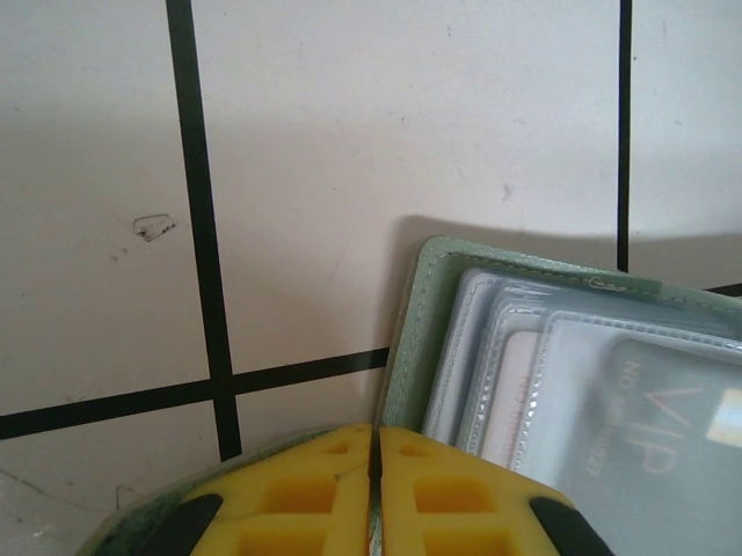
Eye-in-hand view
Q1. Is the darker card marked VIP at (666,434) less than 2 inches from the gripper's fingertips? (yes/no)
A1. No

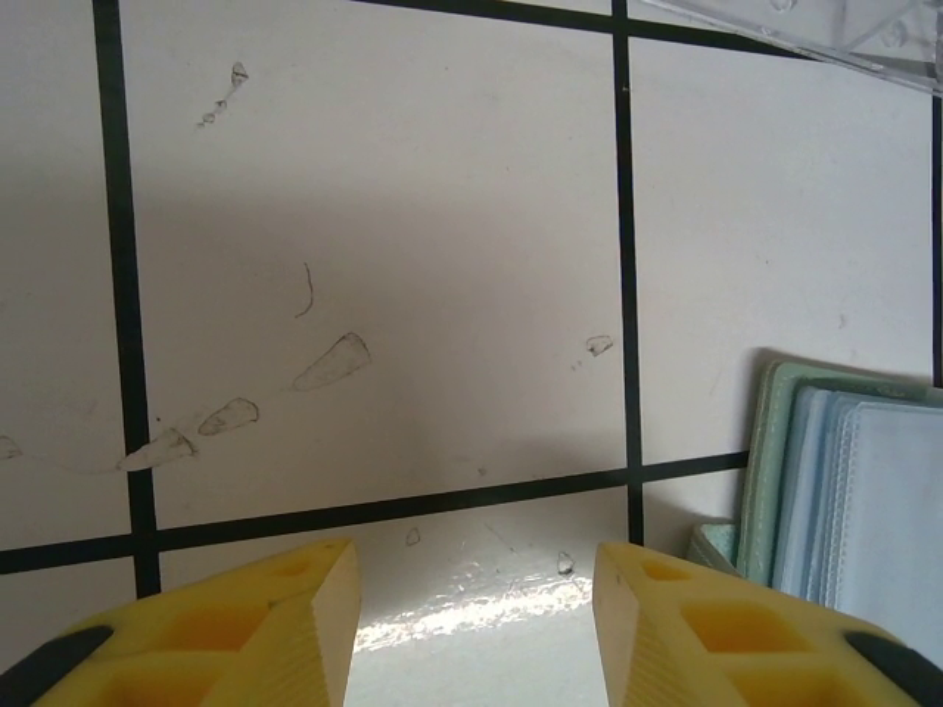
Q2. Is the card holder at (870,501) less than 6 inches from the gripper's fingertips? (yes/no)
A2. Yes

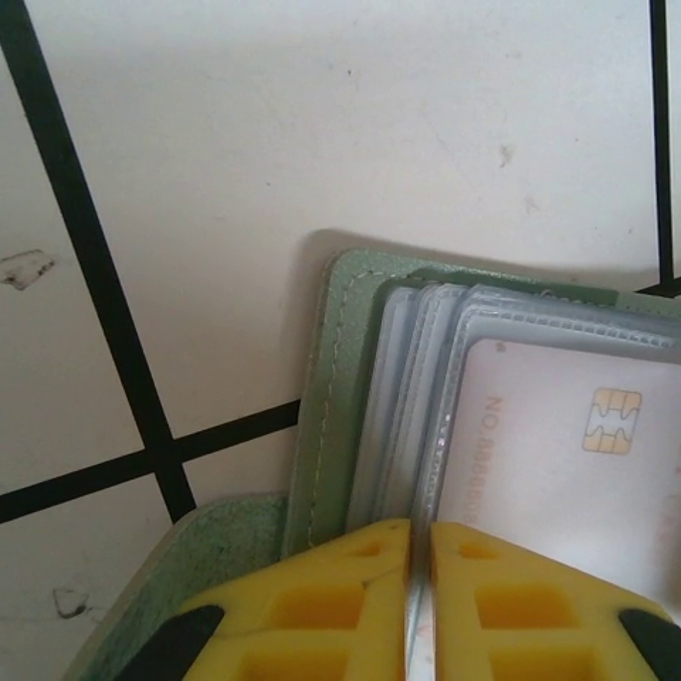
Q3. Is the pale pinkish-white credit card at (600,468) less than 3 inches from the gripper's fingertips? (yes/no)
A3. Yes

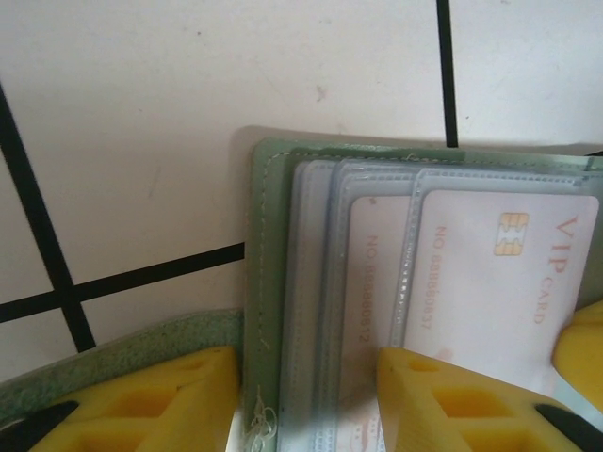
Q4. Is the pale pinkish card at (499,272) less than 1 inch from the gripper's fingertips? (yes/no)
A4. No

